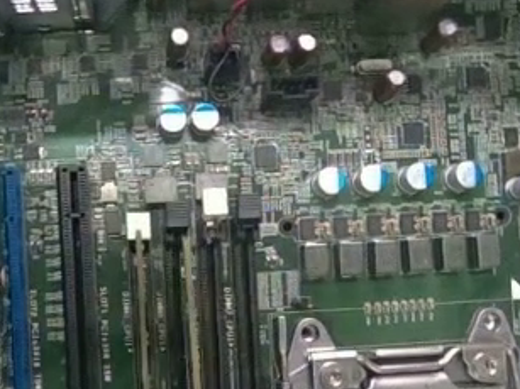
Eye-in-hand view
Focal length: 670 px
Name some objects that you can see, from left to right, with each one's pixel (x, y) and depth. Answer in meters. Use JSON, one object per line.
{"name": "cylindrical capacitor", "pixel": [204, 117], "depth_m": 0.194}
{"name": "cylindrical capacitor", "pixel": [331, 181], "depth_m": 0.195}
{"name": "cylindrical capacitor", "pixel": [370, 180], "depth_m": 0.196}
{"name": "cylindrical capacitor", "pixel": [387, 85], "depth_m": 0.196}
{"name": "cylindrical capacitor", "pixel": [419, 176], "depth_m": 0.197}
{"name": "cylindrical capacitor", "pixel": [459, 176], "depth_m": 0.196}

